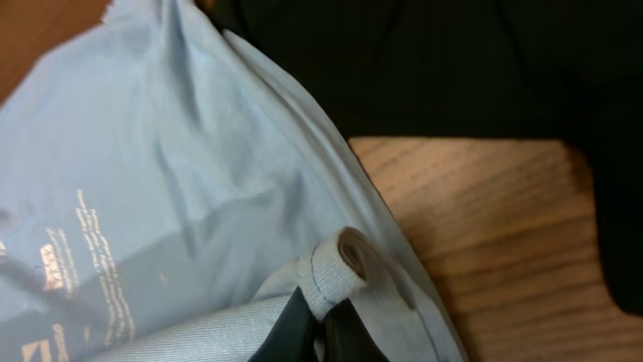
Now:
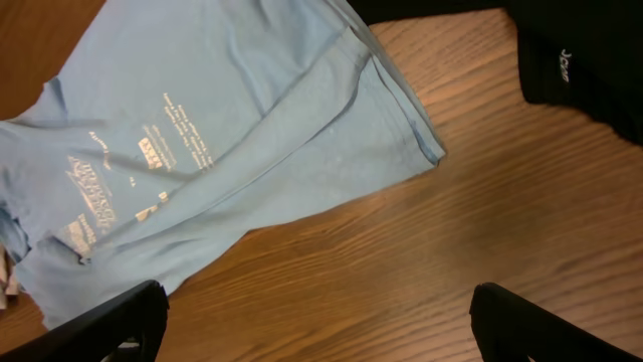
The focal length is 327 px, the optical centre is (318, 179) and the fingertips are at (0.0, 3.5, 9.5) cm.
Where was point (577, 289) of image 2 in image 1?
out of view
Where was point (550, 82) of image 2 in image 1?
out of view
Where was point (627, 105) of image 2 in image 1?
out of view
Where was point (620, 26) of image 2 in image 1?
out of view
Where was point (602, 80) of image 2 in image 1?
out of view
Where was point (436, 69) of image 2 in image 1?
[452, 222]
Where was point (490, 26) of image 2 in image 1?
[544, 167]
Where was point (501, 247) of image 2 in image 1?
out of view
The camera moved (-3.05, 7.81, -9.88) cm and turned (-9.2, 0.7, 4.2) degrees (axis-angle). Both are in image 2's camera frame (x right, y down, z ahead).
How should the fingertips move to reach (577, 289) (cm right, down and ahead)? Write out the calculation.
In image 1: out of view, so can't triangulate
Depth by eye: about 24.4 cm
Right of the camera: about 19.6 cm
Down from the camera: about 8.3 cm
From the fingertips = (right, down, depth) - fingertips = (19.6, 8.3, 24.4) - (0.0, 3.5, 9.5) = (19.6, 4.8, 14.9) cm
Would closing now pinch that exact spot? no
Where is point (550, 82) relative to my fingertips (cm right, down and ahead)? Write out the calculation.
In image 1: out of view, so can't triangulate
Depth by eye: about 22.4 cm
Right of the camera: about 16.1 cm
Down from the camera: about -6.7 cm
From the fingertips = (right, down, depth) - fingertips = (16.1, -6.7, 22.4) - (0.0, 3.5, 9.5) = (16.1, -10.2, 12.9) cm
Would closing now pinch that exact spot? no
